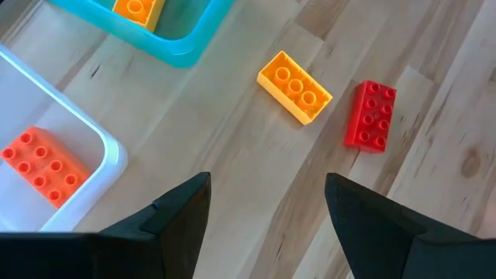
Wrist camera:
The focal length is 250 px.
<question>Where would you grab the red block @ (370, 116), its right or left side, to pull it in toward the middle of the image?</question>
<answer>left</answer>
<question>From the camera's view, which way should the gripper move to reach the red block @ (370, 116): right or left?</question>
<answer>right</answer>
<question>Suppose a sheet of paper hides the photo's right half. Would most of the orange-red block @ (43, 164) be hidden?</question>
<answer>no</answer>
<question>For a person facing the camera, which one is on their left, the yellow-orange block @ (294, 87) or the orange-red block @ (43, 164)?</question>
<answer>the yellow-orange block</answer>
